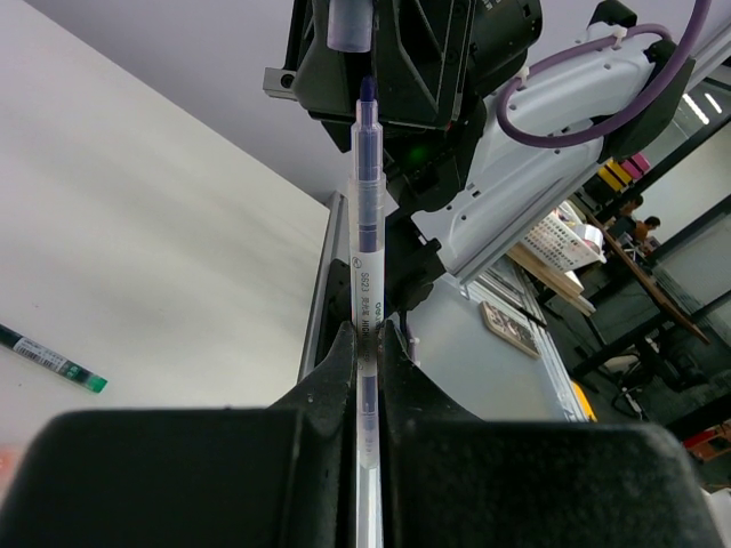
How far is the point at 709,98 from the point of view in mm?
4600

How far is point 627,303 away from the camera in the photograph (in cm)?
412.8

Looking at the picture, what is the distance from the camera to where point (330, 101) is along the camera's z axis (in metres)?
0.155

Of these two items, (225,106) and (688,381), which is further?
(688,381)

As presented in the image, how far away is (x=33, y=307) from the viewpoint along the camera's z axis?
12.34 inches

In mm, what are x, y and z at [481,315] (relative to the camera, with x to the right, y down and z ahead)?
(203, 73, 829)

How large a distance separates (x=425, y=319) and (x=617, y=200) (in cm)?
462.3

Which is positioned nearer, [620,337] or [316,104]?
[316,104]

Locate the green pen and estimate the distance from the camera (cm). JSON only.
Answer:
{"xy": [50, 360], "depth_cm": 29.3}

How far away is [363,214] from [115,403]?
27.6cm

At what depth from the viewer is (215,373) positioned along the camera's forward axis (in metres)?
0.375

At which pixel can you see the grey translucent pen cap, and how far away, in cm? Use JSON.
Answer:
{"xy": [348, 23], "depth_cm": 9.8}

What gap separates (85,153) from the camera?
0.447m

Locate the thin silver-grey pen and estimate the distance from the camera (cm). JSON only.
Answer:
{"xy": [366, 217], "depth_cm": 12.1}

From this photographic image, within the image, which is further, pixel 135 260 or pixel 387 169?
pixel 135 260

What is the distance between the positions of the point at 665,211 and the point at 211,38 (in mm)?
4943

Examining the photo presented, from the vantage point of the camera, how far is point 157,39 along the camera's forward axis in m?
0.636

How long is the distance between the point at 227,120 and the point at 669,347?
4043 mm

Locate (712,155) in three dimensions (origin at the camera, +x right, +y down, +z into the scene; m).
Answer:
(3.297, -1.166, 4.287)

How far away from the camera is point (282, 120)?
0.704 metres
